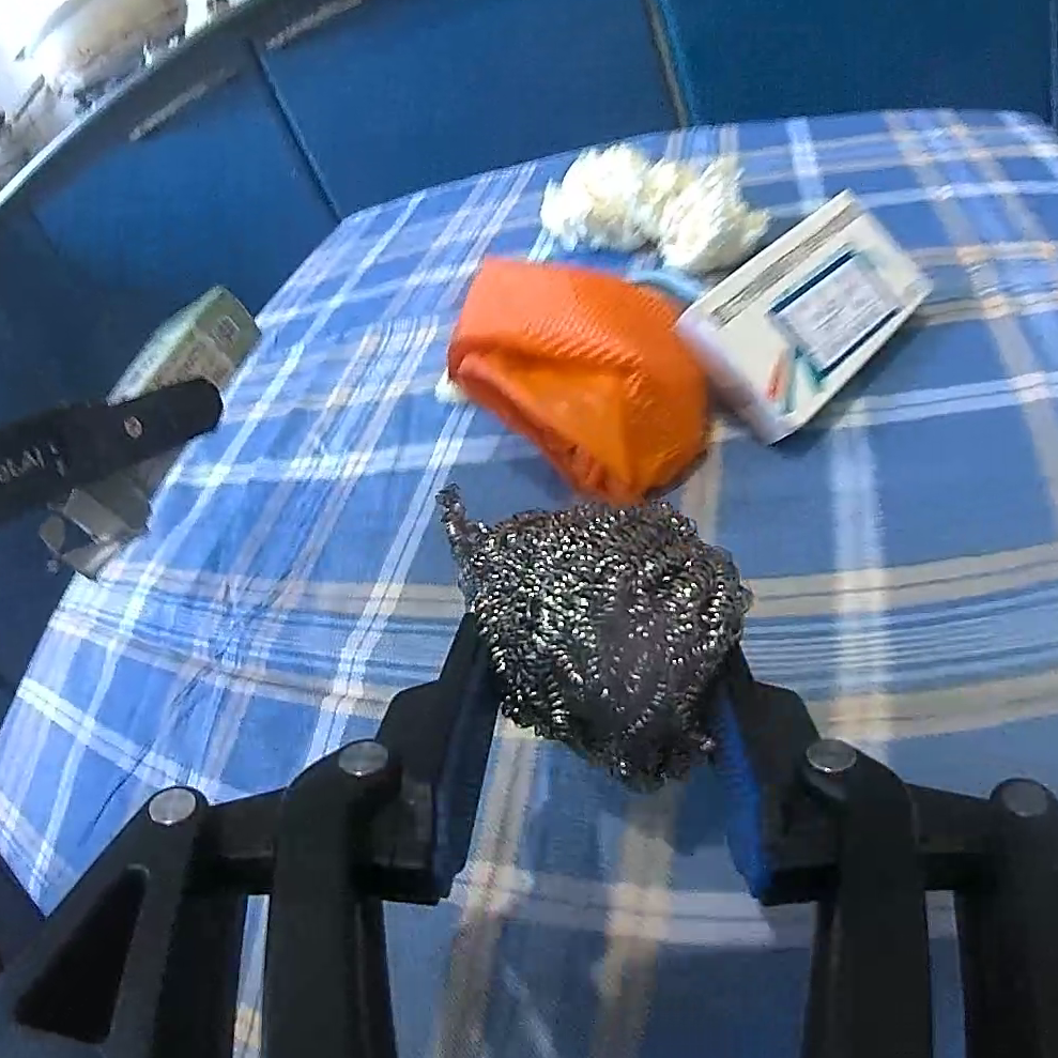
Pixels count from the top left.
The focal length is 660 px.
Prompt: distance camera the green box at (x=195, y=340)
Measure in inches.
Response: around 7.1 inches

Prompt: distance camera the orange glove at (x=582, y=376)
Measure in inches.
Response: around 7.6 inches

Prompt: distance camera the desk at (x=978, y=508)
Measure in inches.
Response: around 6.5 inches

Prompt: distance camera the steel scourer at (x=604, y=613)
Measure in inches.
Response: around 3.8 inches

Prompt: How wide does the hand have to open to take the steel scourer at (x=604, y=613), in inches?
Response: around 1.7 inches

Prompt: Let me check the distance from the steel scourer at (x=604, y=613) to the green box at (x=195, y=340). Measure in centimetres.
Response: around 16.6 centimetres

